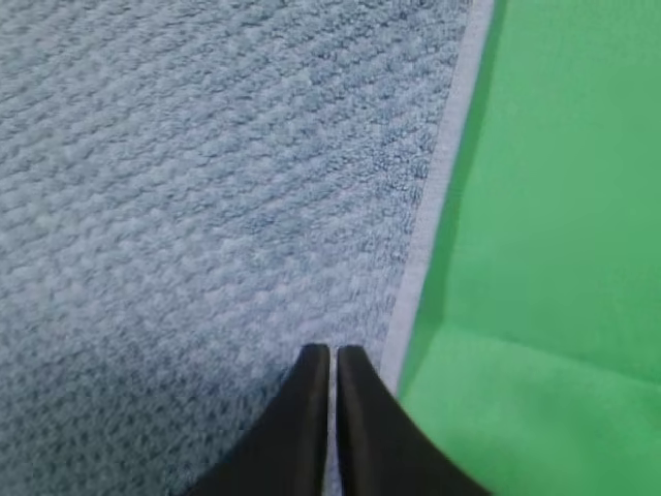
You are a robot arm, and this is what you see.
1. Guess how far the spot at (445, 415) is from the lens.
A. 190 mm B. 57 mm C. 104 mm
A
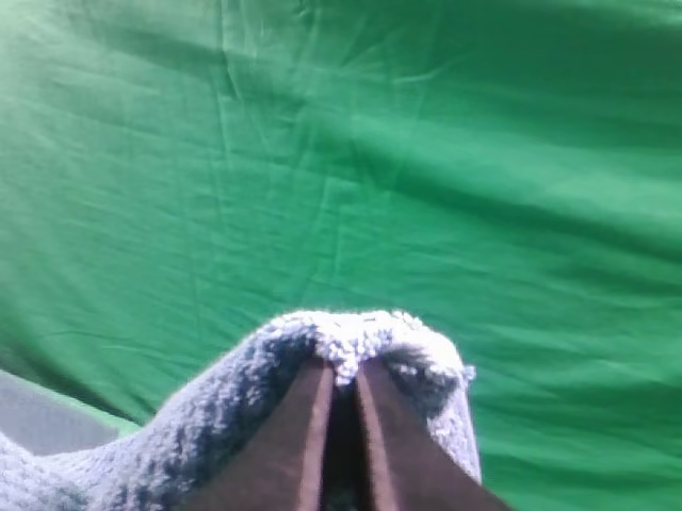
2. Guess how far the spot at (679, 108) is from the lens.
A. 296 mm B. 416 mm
A
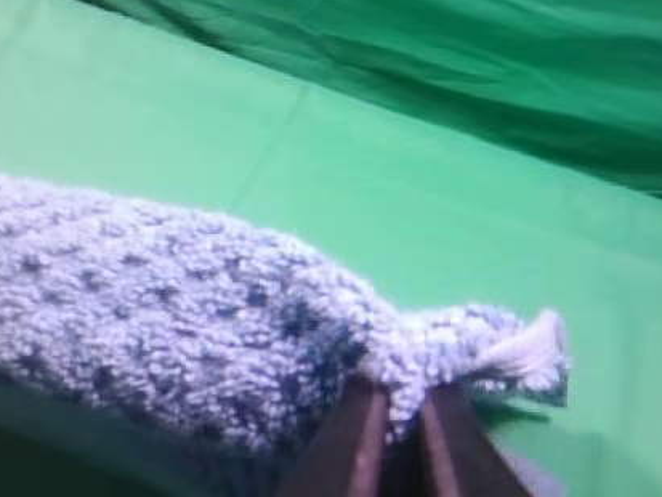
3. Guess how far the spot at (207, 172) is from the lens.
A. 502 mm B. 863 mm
A
